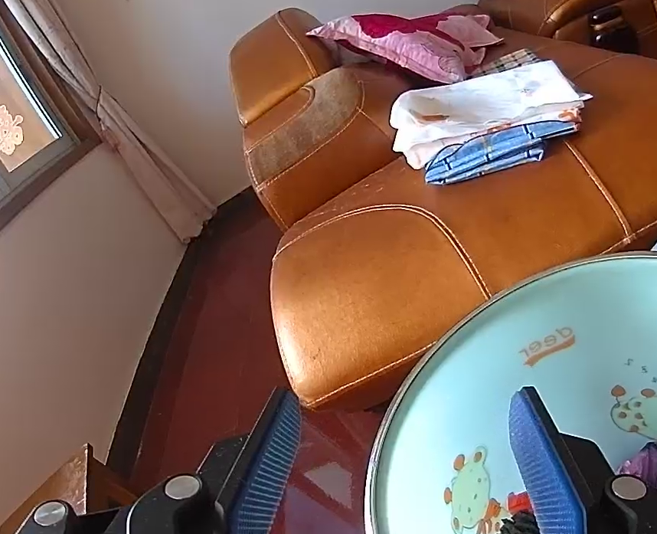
1. Depth to the spot at (377,172), please. Give it in metres. Reply in plain English.
Roughly 1.1 metres from the viewpoint.
2. The spot at (225,265) and the spot at (348,185): which one is nearer to the camera? Reply in plain English.
The nearer one is the spot at (348,185).
3. How far away from the viewer does the spot at (214,31) sit? Give it in metres. Reply in plain English.
The camera is 2.2 metres from the spot at (214,31).
4. Need depth of the spot at (171,208) from the camera. Give it in metres. Reply in plain English.
Estimated at 2.4 metres.
